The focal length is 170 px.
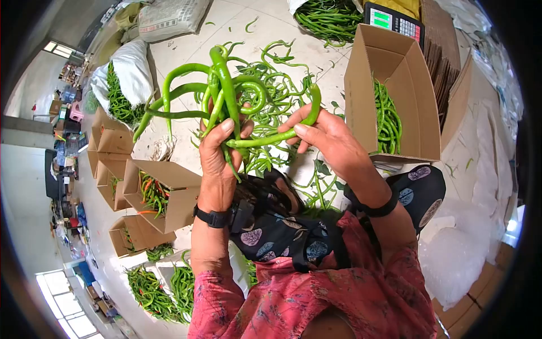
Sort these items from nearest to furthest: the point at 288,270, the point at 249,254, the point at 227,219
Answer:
the point at 227,219 → the point at 288,270 → the point at 249,254

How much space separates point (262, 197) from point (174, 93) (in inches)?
12.23

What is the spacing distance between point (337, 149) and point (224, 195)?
20.0 cm

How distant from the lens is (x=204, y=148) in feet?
0.770

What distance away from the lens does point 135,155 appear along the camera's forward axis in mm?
1068

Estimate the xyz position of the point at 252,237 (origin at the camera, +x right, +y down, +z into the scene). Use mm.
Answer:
(-29, 189, 391)

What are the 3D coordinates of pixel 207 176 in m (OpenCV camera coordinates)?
(-0.093, 0.027, 0.273)

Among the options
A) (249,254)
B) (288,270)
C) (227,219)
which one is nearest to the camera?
(227,219)

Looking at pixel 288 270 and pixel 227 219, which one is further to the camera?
pixel 288 270

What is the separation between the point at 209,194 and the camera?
11.20 inches

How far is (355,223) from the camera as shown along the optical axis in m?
0.421

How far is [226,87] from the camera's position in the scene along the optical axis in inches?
7.69

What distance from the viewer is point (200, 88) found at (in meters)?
0.224

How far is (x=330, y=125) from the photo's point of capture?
8.34 inches

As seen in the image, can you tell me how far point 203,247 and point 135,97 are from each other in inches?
43.05

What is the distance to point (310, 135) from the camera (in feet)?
0.741

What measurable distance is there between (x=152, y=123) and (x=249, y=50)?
806 millimetres

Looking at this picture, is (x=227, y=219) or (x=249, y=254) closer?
(x=227, y=219)

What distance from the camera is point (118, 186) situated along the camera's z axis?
0.657m

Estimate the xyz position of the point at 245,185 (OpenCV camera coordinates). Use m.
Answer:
(-0.045, 0.061, 0.406)

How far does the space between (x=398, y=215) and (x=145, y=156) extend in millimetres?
1372

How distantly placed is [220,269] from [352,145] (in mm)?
322
